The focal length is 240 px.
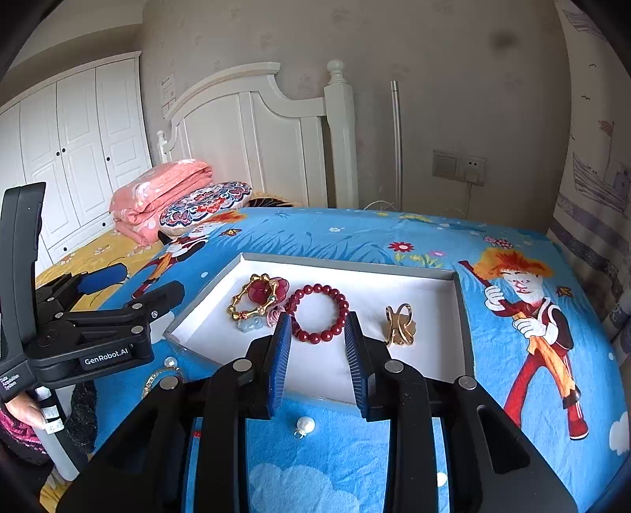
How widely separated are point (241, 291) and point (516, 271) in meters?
0.410

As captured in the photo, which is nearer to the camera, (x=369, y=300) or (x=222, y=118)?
(x=369, y=300)

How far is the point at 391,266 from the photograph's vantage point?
0.279m

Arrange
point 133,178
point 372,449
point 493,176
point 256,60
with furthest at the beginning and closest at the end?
point 133,178 → point 256,60 → point 493,176 → point 372,449

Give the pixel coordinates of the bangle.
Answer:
(252, 302)

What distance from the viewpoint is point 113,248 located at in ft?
3.244

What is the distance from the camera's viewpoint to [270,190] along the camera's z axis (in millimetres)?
1046

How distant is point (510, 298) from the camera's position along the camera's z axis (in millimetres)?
241

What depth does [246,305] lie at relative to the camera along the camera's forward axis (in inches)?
11.38

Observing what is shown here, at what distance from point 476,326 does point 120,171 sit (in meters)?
2.462

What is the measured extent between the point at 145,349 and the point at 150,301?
0.140ft

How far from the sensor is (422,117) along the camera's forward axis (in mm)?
611

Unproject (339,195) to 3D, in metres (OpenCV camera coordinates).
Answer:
(0.079, -0.235, 0.845)

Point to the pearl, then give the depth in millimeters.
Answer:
(306,424), 155 millimeters

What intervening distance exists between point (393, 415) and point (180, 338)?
25.1cm

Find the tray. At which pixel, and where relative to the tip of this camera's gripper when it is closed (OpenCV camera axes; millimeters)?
[394, 284], offset (93, -8, 154)

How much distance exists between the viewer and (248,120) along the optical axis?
912mm

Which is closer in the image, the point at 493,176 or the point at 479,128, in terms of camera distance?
the point at 479,128

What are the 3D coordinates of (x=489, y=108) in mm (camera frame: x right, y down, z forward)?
(504, -446, 472)

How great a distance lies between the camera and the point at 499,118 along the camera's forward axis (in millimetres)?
471
